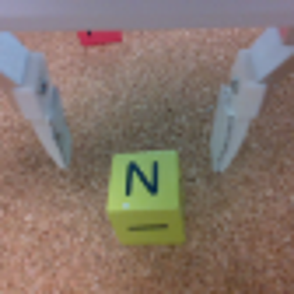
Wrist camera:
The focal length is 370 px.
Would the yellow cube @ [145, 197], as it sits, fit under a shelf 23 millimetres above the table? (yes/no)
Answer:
No
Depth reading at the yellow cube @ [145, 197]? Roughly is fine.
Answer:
174 millimetres
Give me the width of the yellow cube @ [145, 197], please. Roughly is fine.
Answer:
33 millimetres
